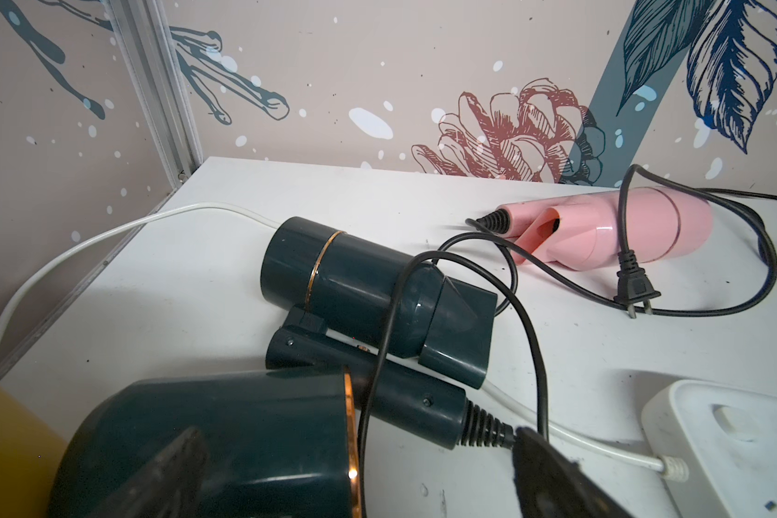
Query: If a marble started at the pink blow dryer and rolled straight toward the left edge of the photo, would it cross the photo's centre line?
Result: Yes
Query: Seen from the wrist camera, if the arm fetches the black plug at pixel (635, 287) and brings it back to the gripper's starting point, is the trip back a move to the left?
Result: Yes
